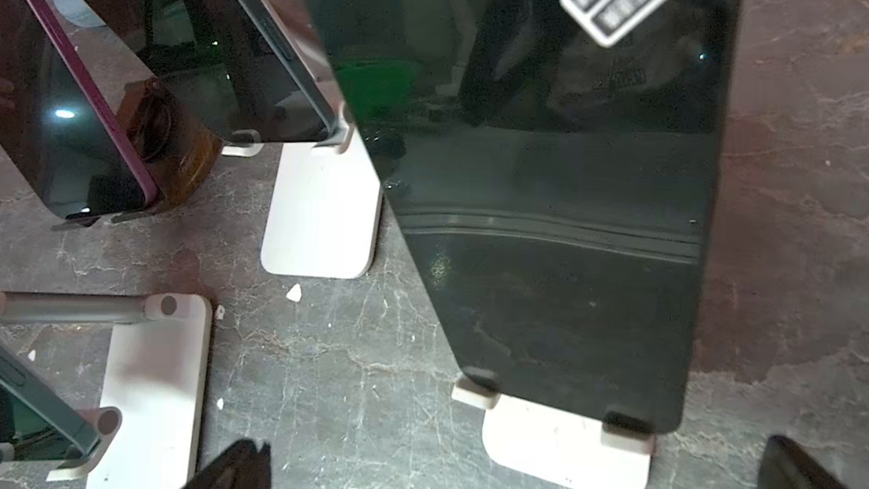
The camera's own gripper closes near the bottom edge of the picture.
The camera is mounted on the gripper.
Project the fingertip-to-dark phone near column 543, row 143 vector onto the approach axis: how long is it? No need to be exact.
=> I'd say 2 centimeters.
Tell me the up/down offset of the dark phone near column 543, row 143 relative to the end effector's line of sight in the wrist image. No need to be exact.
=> Should be 5 centimeters up.
